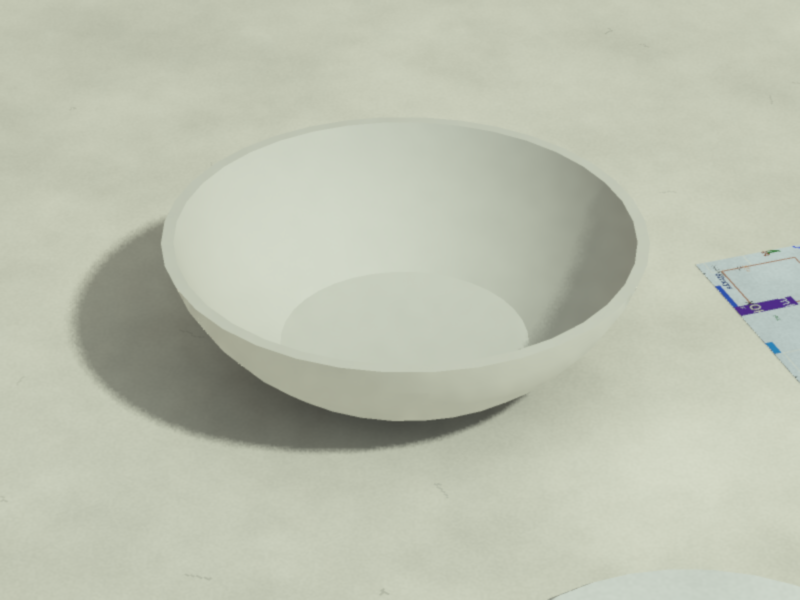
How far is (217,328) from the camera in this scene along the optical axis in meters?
0.462

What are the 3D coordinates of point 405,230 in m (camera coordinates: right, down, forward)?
(0.001, -0.019, 0.542)

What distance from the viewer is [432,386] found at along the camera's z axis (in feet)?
1.476

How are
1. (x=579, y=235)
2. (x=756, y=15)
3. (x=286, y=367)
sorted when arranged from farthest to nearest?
(x=756, y=15), (x=579, y=235), (x=286, y=367)

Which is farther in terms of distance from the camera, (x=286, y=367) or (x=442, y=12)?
(x=442, y=12)

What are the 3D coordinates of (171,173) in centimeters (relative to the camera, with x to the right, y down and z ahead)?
(-6.7, -3.7, 59.0)

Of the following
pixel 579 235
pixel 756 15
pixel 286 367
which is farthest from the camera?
pixel 756 15

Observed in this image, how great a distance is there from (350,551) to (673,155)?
203mm

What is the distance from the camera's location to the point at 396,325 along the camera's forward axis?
517 mm

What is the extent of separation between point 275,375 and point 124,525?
0.048 meters

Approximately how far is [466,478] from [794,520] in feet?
0.248

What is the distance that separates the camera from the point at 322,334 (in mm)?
513

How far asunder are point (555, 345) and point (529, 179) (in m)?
0.091

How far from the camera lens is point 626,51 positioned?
0.658 metres

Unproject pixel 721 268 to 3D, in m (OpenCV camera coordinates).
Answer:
(0.087, -0.009, 0.548)

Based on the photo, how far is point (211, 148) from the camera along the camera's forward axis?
0.603 m

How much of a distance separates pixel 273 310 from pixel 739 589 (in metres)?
0.256

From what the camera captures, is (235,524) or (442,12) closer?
(235,524)

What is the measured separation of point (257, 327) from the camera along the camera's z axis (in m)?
0.509

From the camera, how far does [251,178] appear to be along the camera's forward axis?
1.733ft

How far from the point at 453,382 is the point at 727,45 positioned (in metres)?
0.254

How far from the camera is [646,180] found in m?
0.588

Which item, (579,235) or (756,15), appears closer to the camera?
(579,235)
